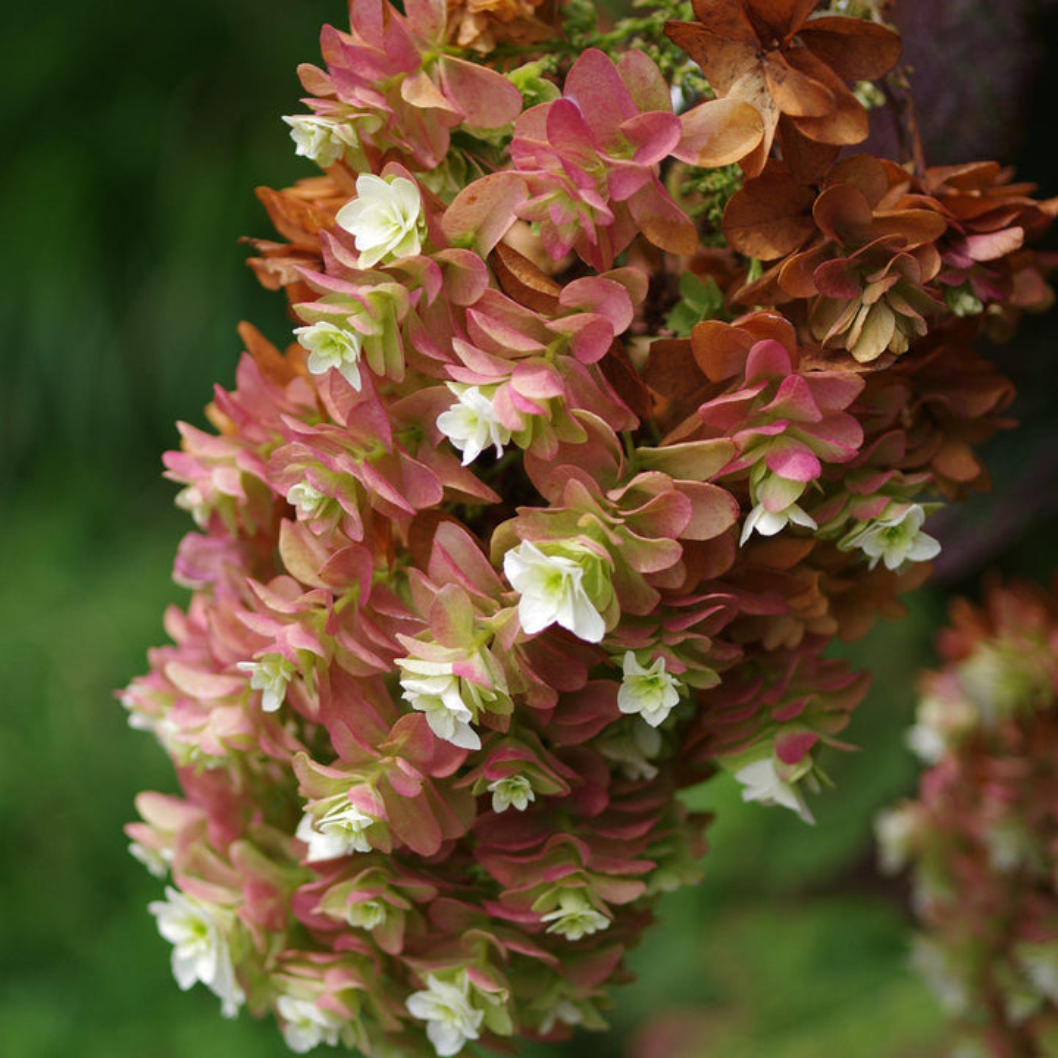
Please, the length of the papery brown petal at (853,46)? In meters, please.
0.016 m.

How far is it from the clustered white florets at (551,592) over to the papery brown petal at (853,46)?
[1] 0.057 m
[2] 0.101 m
[2]

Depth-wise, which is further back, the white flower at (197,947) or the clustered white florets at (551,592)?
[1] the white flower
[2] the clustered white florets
[1]

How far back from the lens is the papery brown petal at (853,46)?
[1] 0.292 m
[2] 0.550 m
[1]

